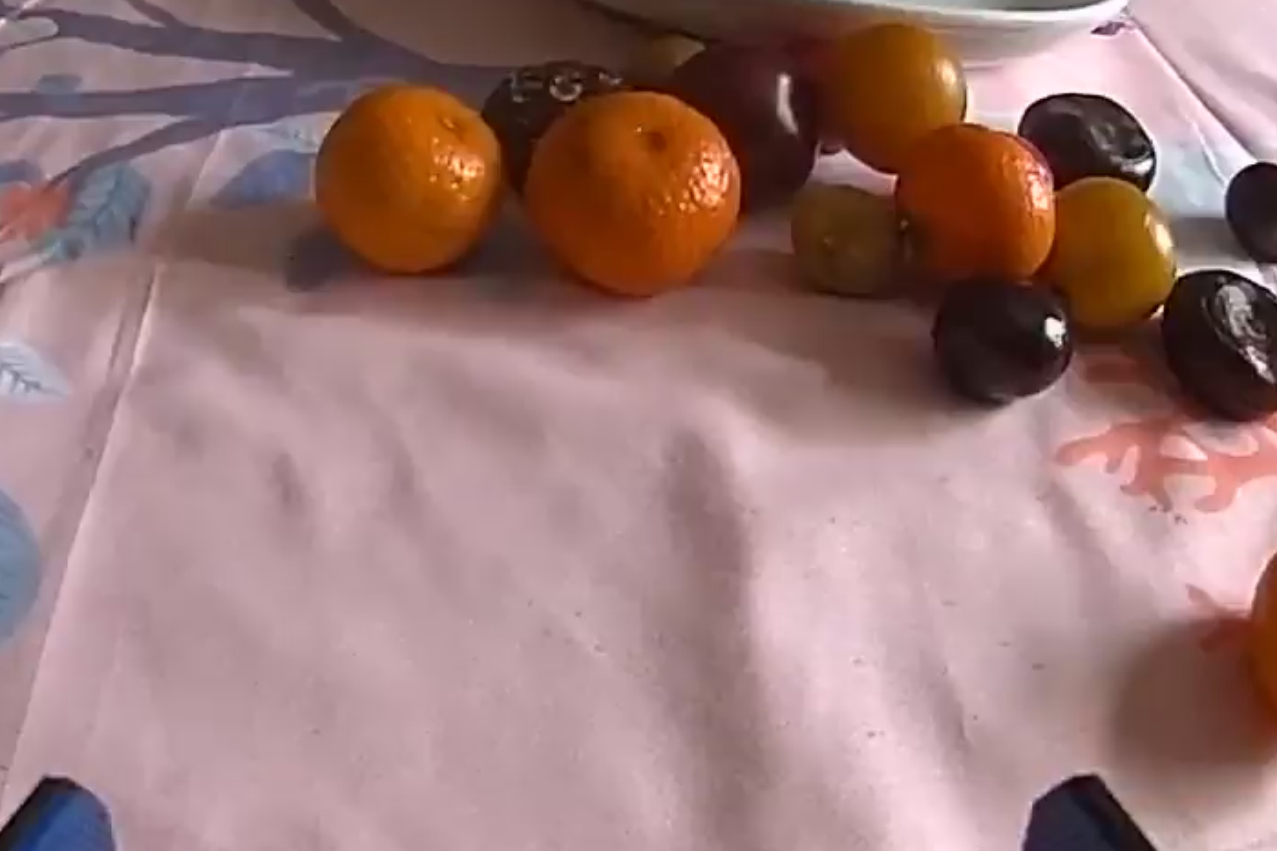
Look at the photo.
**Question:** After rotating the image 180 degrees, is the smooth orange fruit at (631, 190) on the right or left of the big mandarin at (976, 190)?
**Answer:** Right

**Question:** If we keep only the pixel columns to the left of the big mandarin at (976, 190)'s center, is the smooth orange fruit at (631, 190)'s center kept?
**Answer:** Yes

